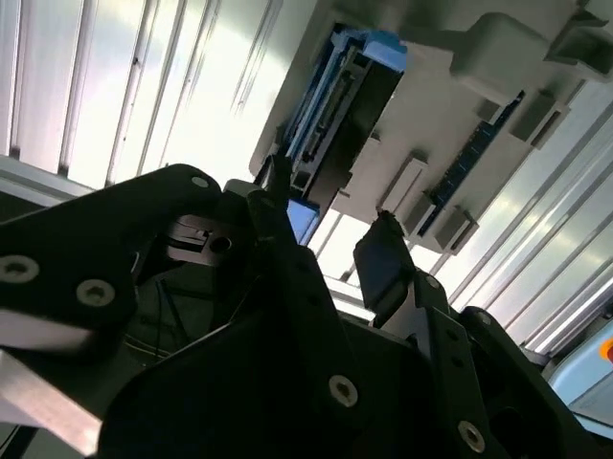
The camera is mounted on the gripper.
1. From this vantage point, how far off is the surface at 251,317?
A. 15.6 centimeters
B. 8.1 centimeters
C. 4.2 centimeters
B
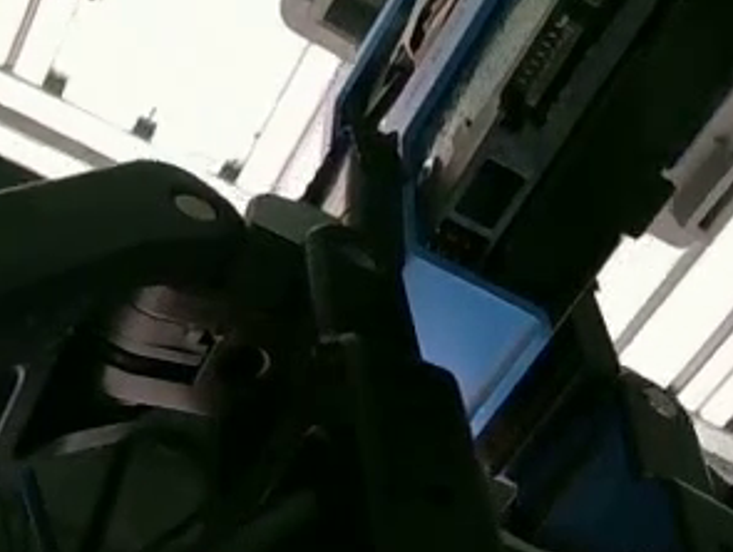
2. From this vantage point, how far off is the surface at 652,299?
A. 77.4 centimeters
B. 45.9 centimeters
B
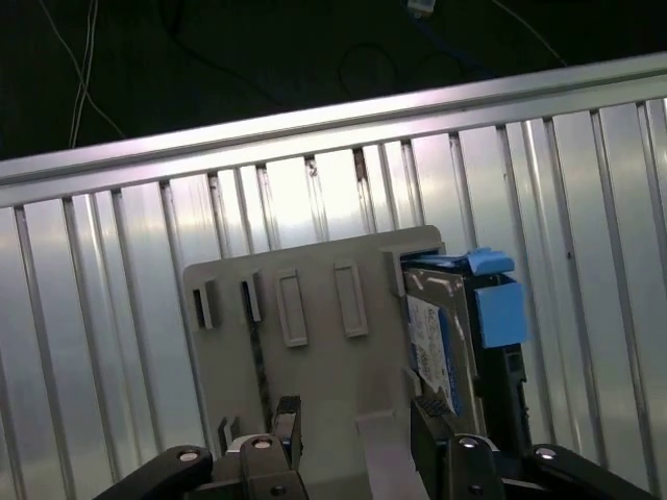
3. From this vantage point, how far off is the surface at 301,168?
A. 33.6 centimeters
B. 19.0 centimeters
A
